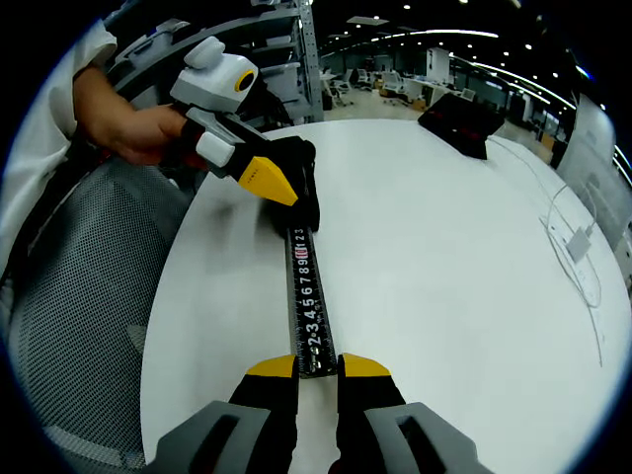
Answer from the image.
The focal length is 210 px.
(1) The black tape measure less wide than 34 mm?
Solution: Yep.
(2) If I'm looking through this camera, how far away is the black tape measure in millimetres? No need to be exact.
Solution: Along the camera's viewing axis, the black tape measure is 132 mm out.
